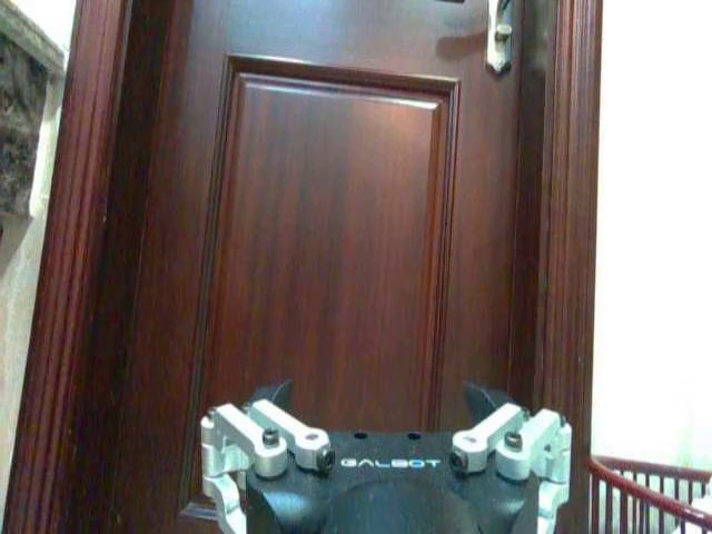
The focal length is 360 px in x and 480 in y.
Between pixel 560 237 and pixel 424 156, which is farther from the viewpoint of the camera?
pixel 424 156

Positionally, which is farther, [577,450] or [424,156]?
[424,156]

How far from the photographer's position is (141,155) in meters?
0.638

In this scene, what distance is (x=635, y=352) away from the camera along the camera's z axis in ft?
1.822

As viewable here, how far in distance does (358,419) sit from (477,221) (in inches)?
13.77

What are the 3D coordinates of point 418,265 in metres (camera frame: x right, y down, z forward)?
(0.103, -0.008, 0.669)

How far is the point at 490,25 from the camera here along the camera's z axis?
693 millimetres

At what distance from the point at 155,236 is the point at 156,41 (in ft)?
0.872

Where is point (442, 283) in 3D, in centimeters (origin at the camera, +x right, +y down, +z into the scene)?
(14.6, 1.6, 66.7)

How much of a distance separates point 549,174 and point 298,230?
43.1 centimetres

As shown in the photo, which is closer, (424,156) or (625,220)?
(625,220)

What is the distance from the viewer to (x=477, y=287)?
66.6 cm

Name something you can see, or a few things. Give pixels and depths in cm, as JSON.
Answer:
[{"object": "door", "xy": [334, 245], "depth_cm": 67.0}]

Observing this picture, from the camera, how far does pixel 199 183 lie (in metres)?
0.672

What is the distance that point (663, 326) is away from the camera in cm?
55.7

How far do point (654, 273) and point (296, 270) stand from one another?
1.929ft

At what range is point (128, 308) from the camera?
629mm

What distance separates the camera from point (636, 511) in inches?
17.34
